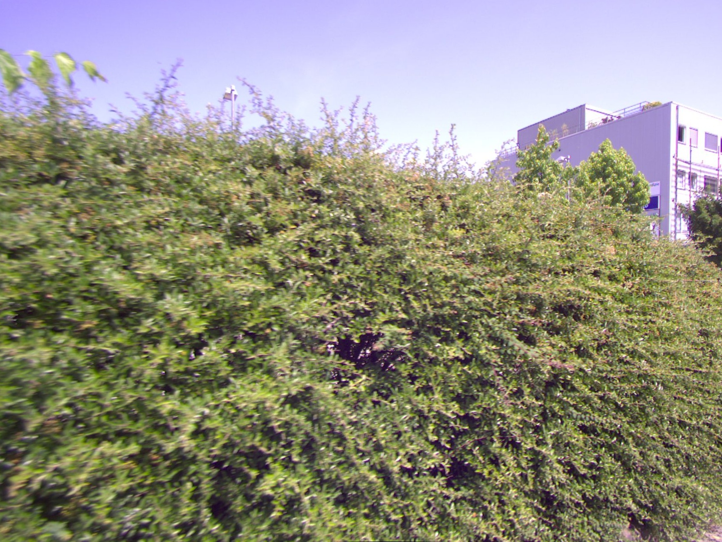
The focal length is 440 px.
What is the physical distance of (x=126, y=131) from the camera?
1955 mm

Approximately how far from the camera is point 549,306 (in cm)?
214

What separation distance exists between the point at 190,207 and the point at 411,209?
0.95 meters

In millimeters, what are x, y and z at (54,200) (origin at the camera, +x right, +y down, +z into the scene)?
(-1079, -239, 1653)

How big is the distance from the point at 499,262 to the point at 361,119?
2.99 ft

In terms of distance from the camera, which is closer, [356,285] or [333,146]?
[356,285]

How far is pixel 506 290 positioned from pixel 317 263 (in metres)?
0.78

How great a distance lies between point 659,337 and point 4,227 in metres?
3.03

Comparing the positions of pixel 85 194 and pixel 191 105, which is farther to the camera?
pixel 191 105

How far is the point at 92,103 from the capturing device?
1881mm

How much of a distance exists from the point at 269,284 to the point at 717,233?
32680 mm

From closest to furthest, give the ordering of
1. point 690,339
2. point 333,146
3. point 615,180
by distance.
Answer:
point 333,146 < point 690,339 < point 615,180

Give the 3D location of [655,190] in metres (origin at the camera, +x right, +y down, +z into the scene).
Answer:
(22.96, -6.06, 33.21)

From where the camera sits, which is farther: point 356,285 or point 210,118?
point 210,118

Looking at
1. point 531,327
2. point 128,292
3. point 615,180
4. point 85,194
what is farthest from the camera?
point 615,180

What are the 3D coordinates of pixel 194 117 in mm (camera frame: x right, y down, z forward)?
(-802, -712, 2216)

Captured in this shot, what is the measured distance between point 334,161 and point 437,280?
0.66m

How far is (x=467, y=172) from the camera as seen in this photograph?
2.52 meters

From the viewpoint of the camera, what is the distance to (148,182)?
3031 centimetres

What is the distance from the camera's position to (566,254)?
6.99 ft

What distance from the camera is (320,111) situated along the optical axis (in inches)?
83.8

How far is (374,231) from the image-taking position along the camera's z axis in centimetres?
184

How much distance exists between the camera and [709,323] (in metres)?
2.64
